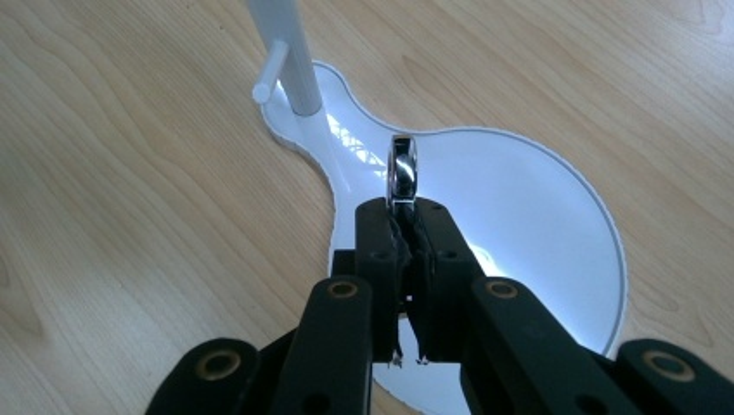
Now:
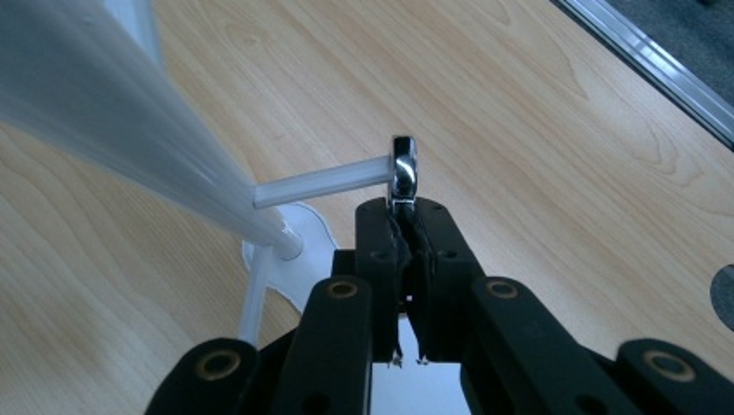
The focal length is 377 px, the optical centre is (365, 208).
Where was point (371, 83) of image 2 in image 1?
out of view
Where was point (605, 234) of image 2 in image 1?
[639, 94]
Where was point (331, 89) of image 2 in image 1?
out of view
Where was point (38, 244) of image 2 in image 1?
[65, 112]
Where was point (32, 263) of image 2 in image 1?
[59, 129]
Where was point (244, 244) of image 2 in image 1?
[262, 104]
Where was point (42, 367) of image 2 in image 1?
[69, 222]
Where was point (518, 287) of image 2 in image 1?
on the gripper
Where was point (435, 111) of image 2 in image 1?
out of view
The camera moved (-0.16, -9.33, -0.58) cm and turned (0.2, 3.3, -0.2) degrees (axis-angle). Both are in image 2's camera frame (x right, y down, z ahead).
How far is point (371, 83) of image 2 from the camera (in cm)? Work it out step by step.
Match in image 1: out of view, so can't triangulate
Estimated depth ≈ 28.9 cm
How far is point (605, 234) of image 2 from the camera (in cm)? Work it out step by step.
Match in image 1: (639, 94)
Lens distortion: small
Without the rotation = (639, 94) rotated by (-0.2, -3.3, 0.2) degrees = (607, 101)
Disparity in y = 101 - 234 = -133 px
Pixels from centre = 101 - 208 = -107 px
Depth = (focal length × move down - pixels from centre × move ahead) / disparity = (377 × (-9.33) - (-107) × (-0.58)) / (-133) = (-3517.41 - 62.06) / (-133) = -3579.47 / (-133) = 26.9 cm
